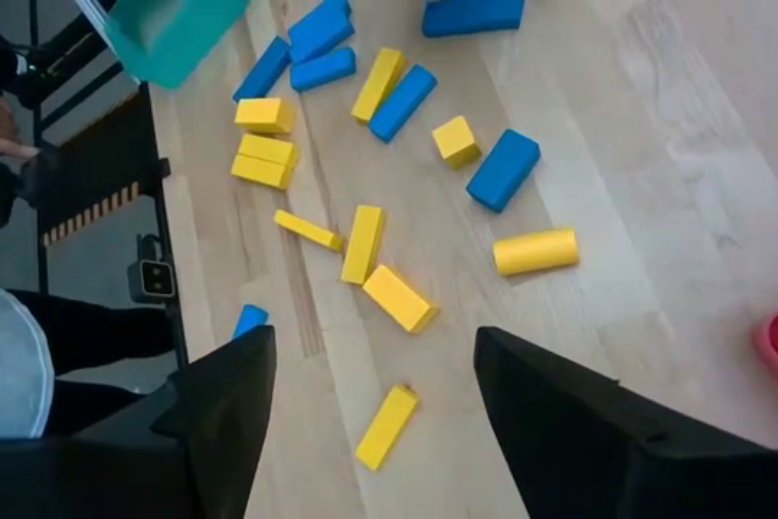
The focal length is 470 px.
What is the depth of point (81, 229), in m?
2.148
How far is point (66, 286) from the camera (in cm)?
212.5
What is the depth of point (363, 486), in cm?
42.7
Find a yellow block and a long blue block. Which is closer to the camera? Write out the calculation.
Yellow block: at (401, 401), depth ≈ 40.7 cm
Long blue block: at (330, 67), depth ≈ 49.7 cm
Comparison: 40.7 < 49.7
Closer to the camera: yellow block
